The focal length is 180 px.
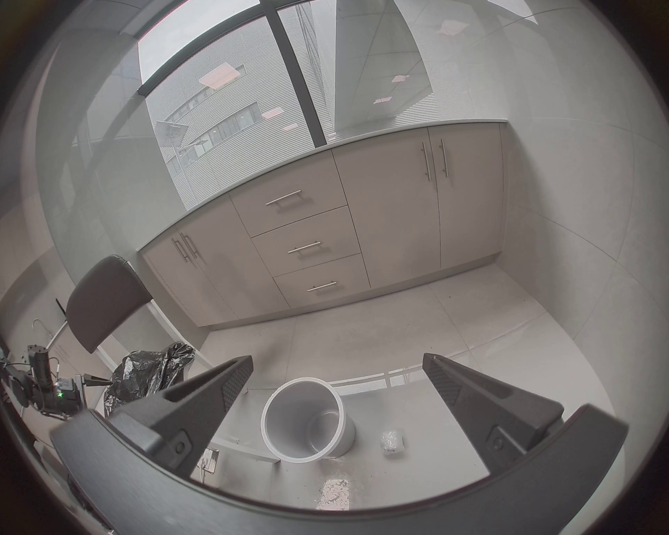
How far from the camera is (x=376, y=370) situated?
0.660 metres

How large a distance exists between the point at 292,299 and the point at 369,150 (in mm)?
780

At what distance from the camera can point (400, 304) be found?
91.2 cm

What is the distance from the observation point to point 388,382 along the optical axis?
60.1 centimetres

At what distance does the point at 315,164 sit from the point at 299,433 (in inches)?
37.45

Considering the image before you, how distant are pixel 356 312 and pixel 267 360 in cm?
54.7

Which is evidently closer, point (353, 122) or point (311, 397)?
point (311, 397)

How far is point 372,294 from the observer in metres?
0.998

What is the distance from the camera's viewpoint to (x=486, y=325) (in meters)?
0.629

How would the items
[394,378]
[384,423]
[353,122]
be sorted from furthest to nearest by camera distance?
1. [353,122]
2. [394,378]
3. [384,423]

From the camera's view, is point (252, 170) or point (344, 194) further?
point (252, 170)

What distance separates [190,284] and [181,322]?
0.338 metres

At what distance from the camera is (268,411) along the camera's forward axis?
1.328 ft

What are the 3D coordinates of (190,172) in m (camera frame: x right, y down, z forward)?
(-1.121, -0.738, 1.060)

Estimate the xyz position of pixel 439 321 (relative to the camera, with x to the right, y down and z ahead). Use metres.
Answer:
(0.486, 0.245, 0.743)

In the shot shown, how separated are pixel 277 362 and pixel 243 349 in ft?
0.959

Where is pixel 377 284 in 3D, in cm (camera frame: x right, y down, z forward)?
(21.5, 7.9, 89.2)

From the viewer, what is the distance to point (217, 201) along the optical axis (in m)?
0.660

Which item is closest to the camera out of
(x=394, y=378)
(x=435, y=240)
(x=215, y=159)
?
(x=394, y=378)

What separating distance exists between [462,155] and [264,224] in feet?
2.873

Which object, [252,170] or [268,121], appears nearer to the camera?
[268,121]

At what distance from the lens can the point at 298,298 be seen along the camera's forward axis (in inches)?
36.93

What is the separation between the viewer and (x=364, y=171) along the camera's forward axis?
619 mm
